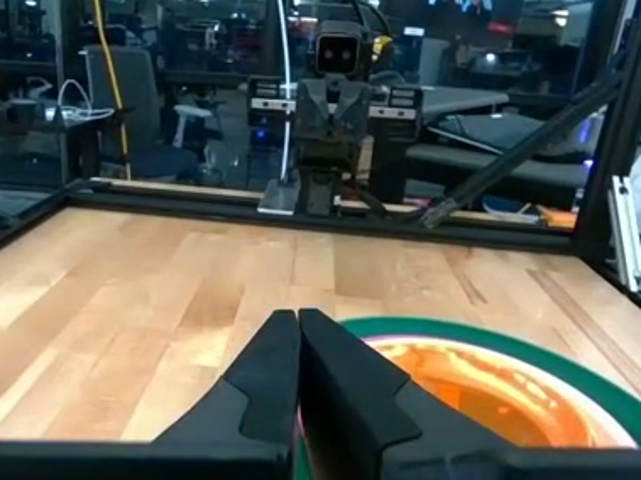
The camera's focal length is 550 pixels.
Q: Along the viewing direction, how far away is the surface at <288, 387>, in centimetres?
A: approximately 7.2 centimetres
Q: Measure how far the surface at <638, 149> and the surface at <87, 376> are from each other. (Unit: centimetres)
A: approximately 70.2 centimetres
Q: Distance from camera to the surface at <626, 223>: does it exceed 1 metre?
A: nope
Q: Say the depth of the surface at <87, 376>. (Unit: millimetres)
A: approximately 386 millimetres
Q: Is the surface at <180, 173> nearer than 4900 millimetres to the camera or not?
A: yep
